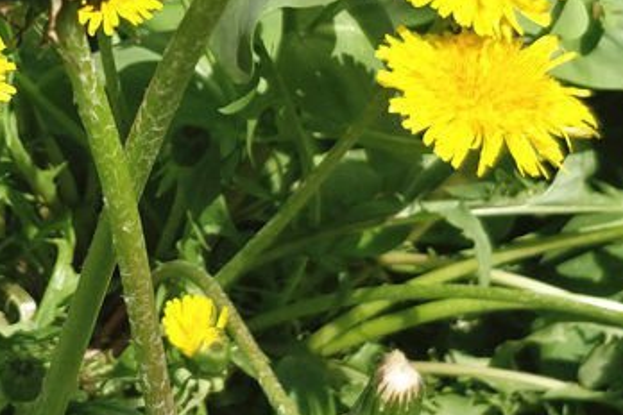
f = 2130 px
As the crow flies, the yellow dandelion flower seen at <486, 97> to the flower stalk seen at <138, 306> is 98 mm.
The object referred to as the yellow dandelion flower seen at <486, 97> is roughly 44 mm long.
